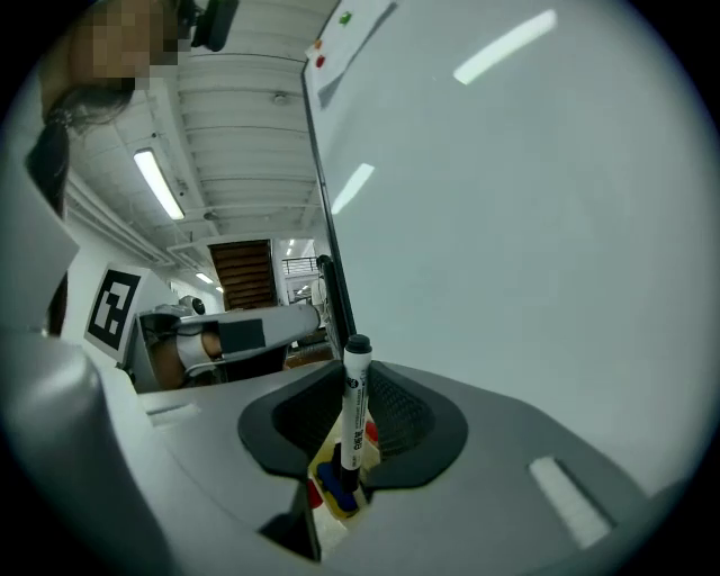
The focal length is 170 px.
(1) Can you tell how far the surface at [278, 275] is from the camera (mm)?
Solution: Its depth is about 2903 millimeters.
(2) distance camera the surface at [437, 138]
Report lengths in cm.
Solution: 8.2 centimeters.
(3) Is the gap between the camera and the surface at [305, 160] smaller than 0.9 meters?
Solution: No
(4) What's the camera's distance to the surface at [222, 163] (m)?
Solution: I'd estimate 1.307 meters.
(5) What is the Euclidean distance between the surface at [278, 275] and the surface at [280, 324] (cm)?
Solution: The distance is about 314.1 centimeters.
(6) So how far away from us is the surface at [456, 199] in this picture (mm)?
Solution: Looks like 85 millimeters.
